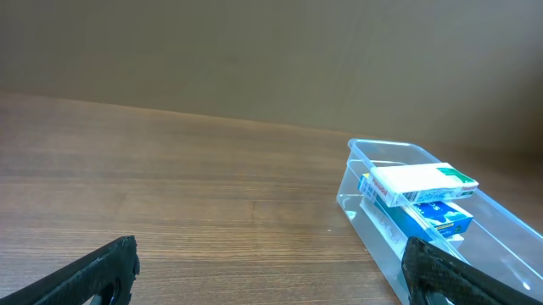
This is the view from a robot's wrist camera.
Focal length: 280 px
Figure out the distance from the fingertips to the container at (501, 248).
=> 33.8 cm
